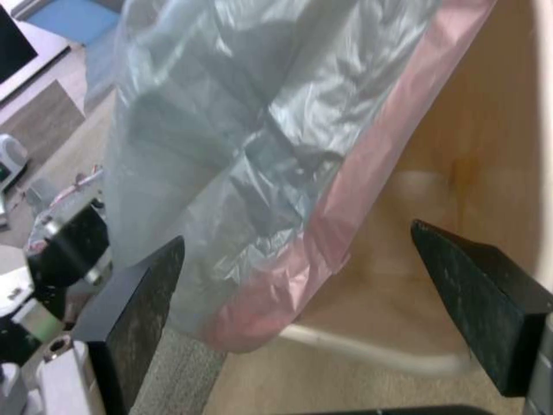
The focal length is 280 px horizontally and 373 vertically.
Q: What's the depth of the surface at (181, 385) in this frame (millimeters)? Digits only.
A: 604
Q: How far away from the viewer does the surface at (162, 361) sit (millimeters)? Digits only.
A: 656
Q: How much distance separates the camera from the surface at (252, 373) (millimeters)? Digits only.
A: 576
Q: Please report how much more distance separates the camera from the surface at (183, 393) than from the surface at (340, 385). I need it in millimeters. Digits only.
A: 87
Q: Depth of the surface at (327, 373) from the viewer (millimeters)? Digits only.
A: 525
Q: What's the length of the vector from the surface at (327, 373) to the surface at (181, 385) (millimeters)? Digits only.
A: 318
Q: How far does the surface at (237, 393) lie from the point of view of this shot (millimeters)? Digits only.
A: 562
